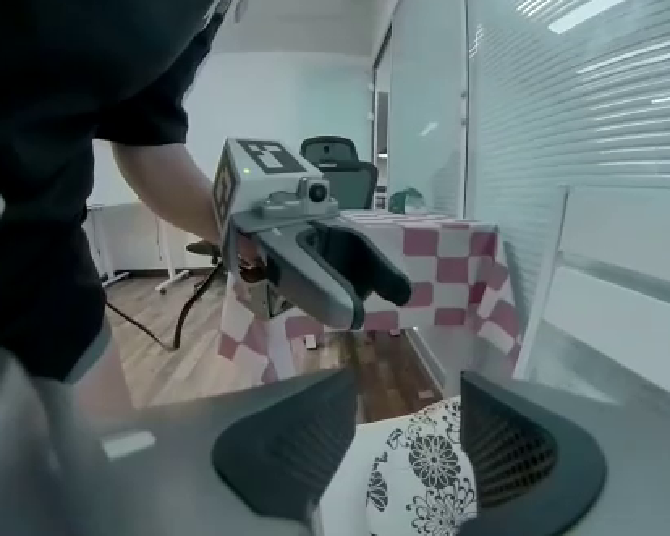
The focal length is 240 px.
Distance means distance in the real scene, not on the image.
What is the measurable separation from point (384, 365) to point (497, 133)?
114.8 cm

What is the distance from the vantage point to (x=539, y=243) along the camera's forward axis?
40.7cm

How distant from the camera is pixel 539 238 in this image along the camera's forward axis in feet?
1.330

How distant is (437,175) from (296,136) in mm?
2309

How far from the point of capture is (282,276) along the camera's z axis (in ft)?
0.525

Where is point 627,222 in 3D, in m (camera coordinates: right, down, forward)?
(0.364, -0.054, 0.164)

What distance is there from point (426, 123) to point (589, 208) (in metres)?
0.929

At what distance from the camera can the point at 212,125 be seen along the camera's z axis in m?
2.658

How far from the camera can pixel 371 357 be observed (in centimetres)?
130.5

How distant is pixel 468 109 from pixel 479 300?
608mm

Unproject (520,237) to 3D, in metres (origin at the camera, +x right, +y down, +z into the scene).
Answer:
(0.440, -0.072, 0.468)

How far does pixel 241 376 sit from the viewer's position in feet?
4.286

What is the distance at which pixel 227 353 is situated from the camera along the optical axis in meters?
0.538

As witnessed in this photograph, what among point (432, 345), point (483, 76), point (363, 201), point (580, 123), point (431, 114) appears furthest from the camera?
point (363, 201)

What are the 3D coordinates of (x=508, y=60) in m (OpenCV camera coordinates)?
(0.412, -0.544, 0.391)

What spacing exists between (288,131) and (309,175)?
114.83 inches

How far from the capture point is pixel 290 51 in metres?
2.437

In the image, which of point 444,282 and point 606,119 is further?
point 444,282

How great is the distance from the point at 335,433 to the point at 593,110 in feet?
1.848

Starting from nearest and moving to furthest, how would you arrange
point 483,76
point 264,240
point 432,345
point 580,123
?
point 264,240 → point 580,123 → point 483,76 → point 432,345

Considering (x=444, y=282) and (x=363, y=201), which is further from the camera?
(x=363, y=201)

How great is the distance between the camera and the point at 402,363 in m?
1.198

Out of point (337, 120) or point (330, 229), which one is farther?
point (337, 120)
